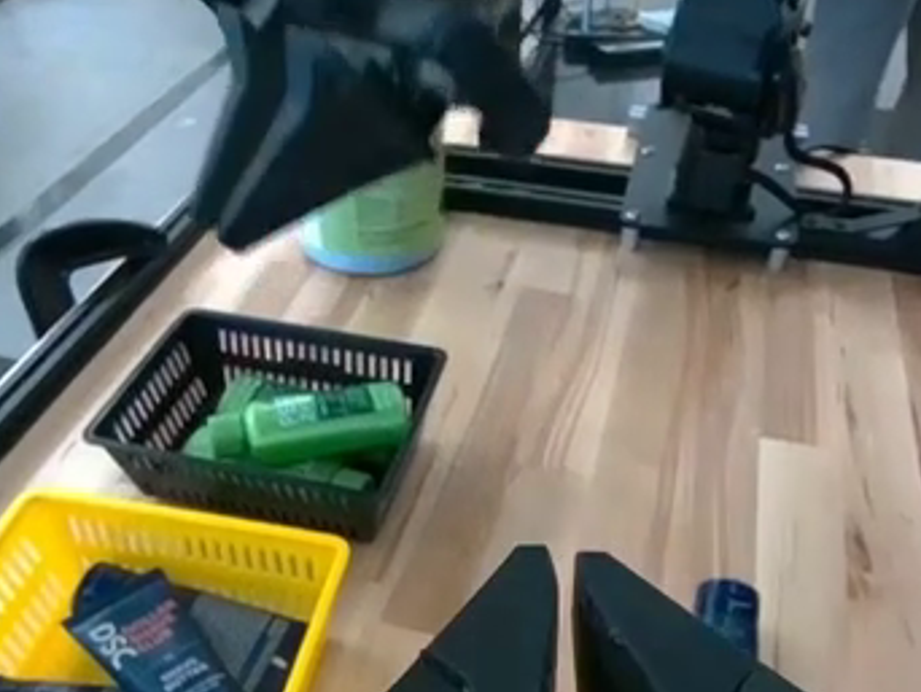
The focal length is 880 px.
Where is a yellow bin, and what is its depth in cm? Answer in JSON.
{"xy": [265, 564], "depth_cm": 38.8}
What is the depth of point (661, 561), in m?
0.439
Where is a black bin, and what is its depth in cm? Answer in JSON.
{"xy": [216, 348], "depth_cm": 50.3}
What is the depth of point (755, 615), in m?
0.390
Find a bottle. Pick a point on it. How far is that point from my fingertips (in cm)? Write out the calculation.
Where the fingertips would meet: at (563, 604), depth ≈ 11.0 cm
Bottle: at (300, 429), depth ≈ 43.3 cm
Ahead = object depth - fingertip depth = 43.3 - 11.0 = 32.3 cm
Right of the fingertips ≈ -10.0 cm
Down from the fingertips ≈ -3.0 cm
Total distance = sqrt(ahead^2 + right^2 + down^2) = sqrt(32.3^2 + (-10.0)^2 + (-3.0)^2) = 33.9 cm
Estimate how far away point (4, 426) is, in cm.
48.8
